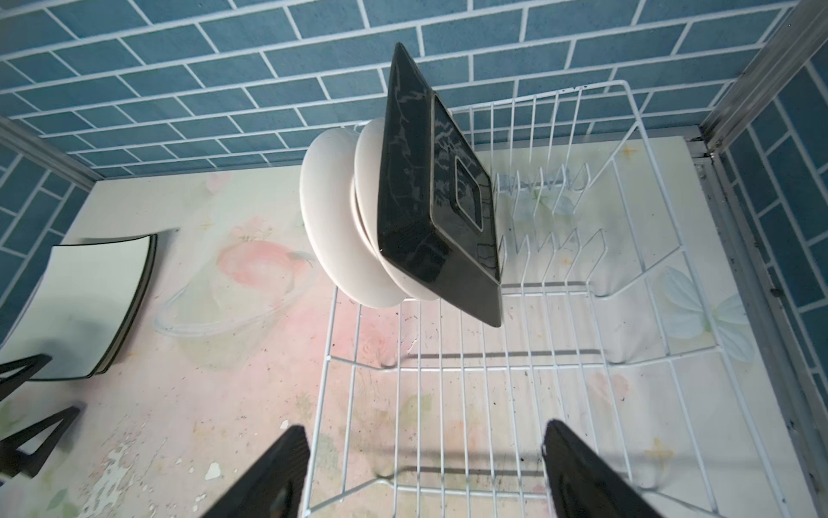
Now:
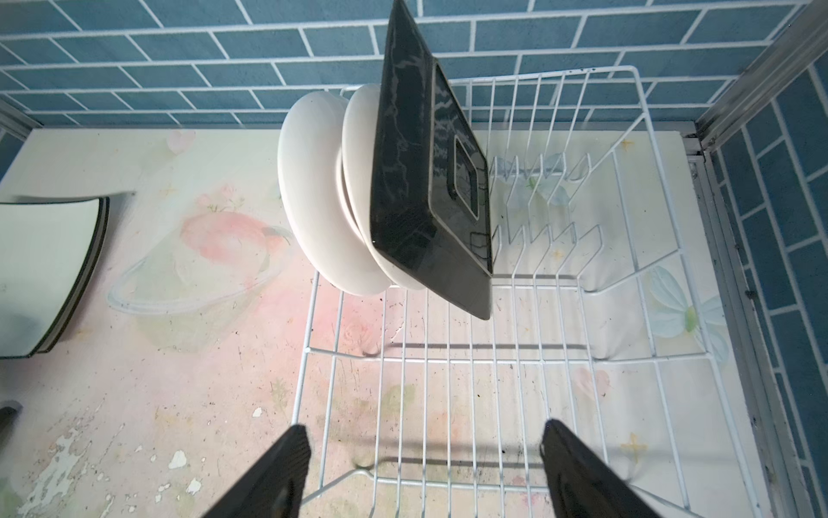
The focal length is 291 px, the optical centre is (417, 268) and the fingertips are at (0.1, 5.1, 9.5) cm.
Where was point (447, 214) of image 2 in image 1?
[451, 227]
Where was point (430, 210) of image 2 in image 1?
[433, 224]
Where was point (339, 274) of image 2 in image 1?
[356, 289]
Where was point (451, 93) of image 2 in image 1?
[451, 120]
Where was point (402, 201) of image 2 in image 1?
[407, 218]
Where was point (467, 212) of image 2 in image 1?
[471, 224]
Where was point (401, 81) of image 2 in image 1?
[403, 113]
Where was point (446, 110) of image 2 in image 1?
[447, 135]
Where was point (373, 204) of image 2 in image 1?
[380, 221]
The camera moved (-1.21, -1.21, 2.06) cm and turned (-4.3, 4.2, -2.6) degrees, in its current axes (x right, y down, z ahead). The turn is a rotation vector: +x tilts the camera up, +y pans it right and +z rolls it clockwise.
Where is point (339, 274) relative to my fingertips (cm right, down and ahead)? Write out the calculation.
In image 1: (356, 289)
Lens distortion: small, but non-square pixels can throw off triangulation
Estimated depth: about 27.7 cm
Right of the camera = (x - centre x) * depth / focal length = (339 - 417) * 27.7 / 291 = -7.4 cm
Down from the camera = (y - centre y) * depth / focal length = (274 - 268) * 27.7 / 291 = 0.6 cm
Offset = (right, down, depth) - fingertips = (-7.4, 0.6, 27.7) - (0.1, 5.1, 9.5) = (-7.5, -4.5, 18.2) cm
Between the fingers? no
